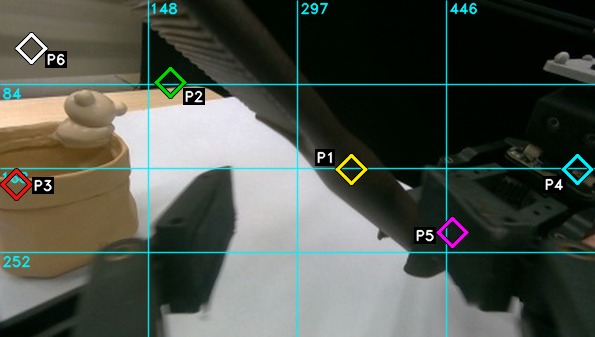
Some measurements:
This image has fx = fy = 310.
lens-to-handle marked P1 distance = 0.10 metres.
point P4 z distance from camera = 0.17 metres.
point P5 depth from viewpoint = 0.08 metres.
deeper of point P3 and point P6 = Point P6.
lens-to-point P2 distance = 1.33 metres.
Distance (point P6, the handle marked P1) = 1.57 metres.
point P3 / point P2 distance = 1.30 metres.
